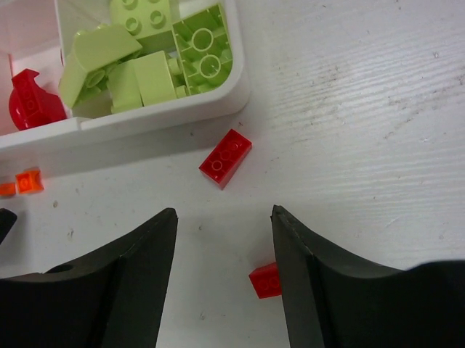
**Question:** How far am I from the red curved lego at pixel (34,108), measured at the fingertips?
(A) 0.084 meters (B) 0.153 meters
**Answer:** (B)

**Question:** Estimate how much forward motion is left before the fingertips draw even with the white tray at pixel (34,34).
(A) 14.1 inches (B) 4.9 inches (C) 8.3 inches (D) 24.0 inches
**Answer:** (B)

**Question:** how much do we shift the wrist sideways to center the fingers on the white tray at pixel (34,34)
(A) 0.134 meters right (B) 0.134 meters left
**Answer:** (B)

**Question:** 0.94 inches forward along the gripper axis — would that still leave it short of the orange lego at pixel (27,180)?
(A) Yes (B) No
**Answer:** (A)

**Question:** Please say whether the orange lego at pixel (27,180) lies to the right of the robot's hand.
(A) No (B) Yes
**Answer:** (A)

